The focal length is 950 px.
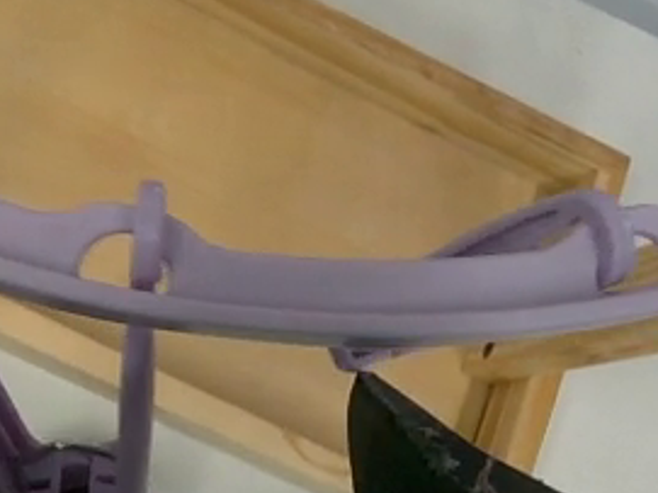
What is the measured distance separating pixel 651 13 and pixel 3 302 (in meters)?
0.472

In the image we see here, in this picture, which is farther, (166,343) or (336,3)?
(336,3)

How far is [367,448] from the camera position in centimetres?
13.7

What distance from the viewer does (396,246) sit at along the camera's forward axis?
0.556 m

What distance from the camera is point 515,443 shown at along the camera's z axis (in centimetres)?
49.8

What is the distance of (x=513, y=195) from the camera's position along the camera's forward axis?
0.588 meters

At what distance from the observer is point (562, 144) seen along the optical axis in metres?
0.553

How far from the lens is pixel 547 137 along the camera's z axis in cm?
55.1

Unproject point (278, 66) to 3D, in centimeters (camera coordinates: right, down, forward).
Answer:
(-3.1, -10.4, 55.7)

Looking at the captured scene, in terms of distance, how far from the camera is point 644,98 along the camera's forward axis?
2.119 feet

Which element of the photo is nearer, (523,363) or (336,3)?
(523,363)

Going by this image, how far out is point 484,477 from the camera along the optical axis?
0.105m

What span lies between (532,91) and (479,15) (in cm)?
5.8

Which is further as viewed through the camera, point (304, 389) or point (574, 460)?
point (574, 460)

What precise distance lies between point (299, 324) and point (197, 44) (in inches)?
18.27

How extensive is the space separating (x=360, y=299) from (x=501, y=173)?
0.497 meters

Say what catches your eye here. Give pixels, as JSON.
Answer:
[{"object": "clip", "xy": [59, 484]}]

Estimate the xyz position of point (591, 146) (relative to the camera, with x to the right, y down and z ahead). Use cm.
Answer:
(14.2, -5.5, 55.7)
